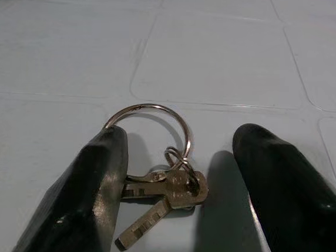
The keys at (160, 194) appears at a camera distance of 92 millimeters.
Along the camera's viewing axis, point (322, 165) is 113 millimeters out.
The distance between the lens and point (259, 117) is 130 millimeters.
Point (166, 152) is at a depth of 112 millimeters.
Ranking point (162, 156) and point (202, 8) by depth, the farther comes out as point (202, 8).
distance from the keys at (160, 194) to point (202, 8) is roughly 181 millimeters
